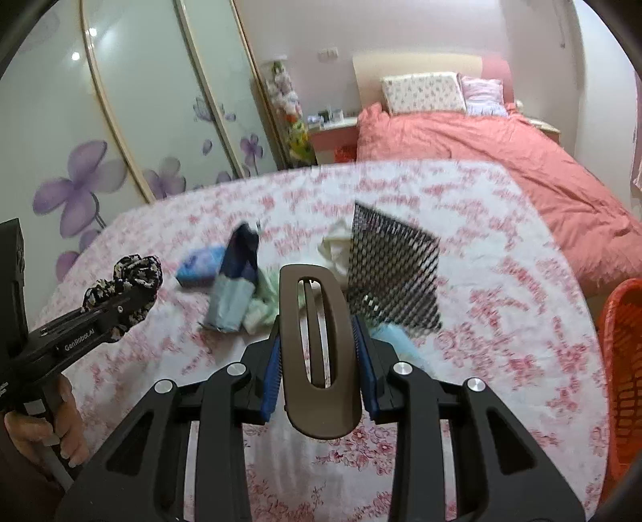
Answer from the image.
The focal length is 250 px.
In this picture, how far from the camera is the surface at (217, 144)? -> The surface at (217, 144) sits about 144.0 centimetres away.
Which of the surface at (323, 302) and the surface at (278, 166) is at the front, depth-wise? -> The surface at (323, 302) is nearer the lens.
In terms of depth, which comes first from the camera: the surface at (266, 438) or the surface at (267, 123)? -> The surface at (266, 438), I think.
What's the camera depth reading for the surface at (174, 361)? -> Close to 20.2 centimetres.
Checking: how far is the surface at (217, 144) from the surface at (196, 88)? -> ~44.1 centimetres
